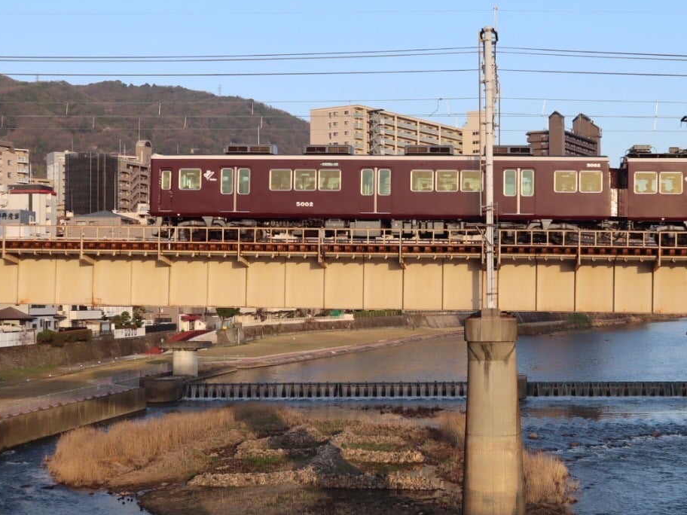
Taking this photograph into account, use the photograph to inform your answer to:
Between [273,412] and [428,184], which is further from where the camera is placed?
[273,412]

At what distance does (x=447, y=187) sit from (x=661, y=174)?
9034 mm

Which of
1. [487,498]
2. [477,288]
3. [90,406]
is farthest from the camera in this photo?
[90,406]

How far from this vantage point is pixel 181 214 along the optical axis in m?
42.7

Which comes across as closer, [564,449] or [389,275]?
[389,275]

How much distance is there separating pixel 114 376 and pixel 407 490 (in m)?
38.3

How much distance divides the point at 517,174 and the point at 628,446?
17.9m

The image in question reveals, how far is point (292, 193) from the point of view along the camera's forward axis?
41200mm

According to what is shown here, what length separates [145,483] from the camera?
42170 millimetres

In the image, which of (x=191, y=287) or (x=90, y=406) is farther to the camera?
(x=90, y=406)

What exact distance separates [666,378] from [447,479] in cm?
4104

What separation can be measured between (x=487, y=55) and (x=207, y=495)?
2201 centimetres

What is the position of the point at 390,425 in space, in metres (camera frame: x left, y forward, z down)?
(-2.61, 52.31, 9.30)

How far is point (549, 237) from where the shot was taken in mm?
39917

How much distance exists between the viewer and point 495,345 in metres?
26.4

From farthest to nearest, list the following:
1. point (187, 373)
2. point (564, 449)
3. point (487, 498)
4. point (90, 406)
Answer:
point (187, 373) > point (90, 406) > point (564, 449) > point (487, 498)

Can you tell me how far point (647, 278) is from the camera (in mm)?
35424

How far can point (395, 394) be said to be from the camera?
6701cm

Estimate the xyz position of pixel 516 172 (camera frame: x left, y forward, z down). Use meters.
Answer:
(-7.27, 39.47, -3.60)

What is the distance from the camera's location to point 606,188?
39320mm

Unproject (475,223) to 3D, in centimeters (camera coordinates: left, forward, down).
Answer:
(-567, 4039, -147)

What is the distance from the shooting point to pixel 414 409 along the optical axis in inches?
2382

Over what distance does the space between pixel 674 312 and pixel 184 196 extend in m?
21.3
